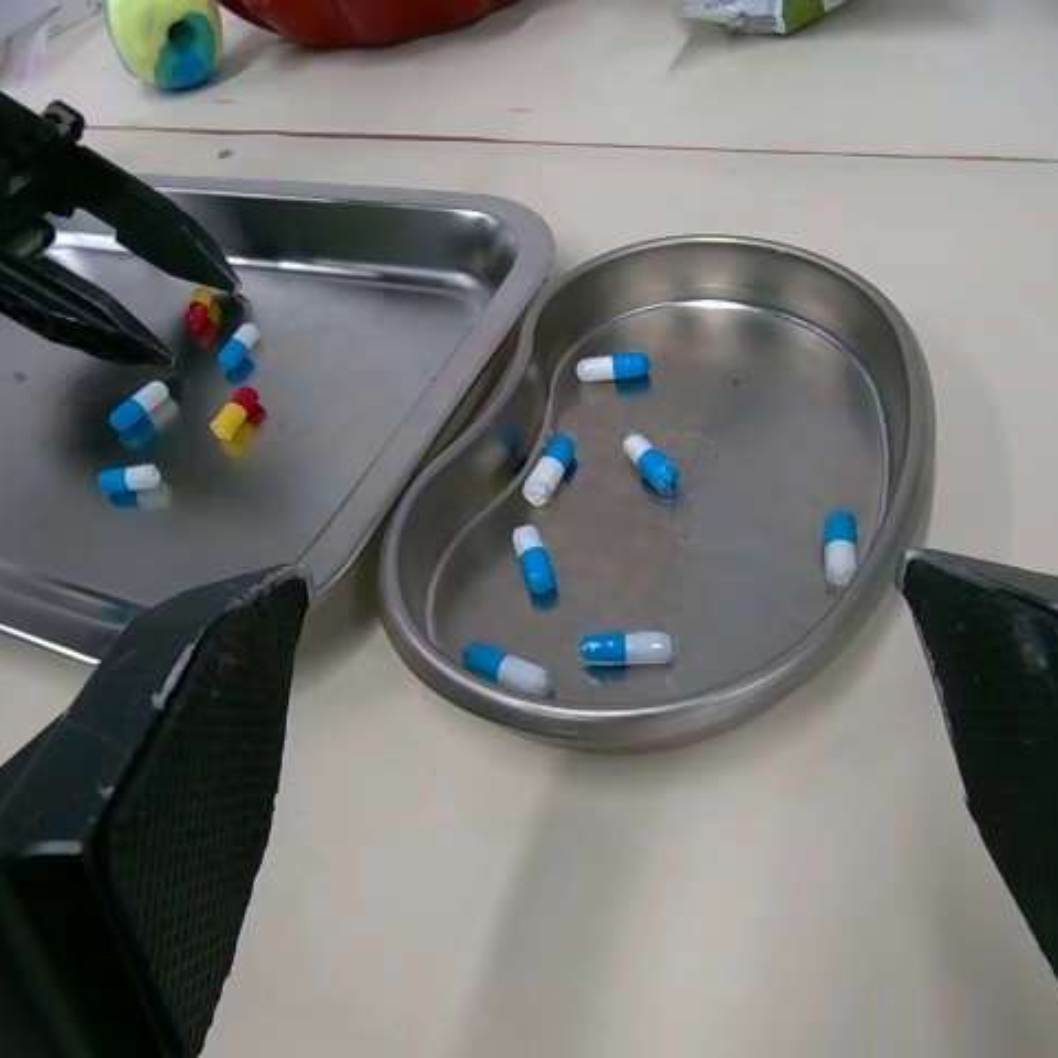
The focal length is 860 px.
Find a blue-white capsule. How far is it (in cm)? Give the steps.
Pixel: (600, 649)
Edge pixels: (580, 648), (671, 648)
Span in the image = 671 - 580 = 91 px
Actual span ~ 2.0 cm
Depth = focal length * actual span / span in the image = 860 * 2.0 / 91 = 18.9 cm
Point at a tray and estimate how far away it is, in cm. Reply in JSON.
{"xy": [785, 397], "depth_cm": 24.7}
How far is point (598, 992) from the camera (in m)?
0.150
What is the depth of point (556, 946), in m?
0.157
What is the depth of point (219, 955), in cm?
7.3
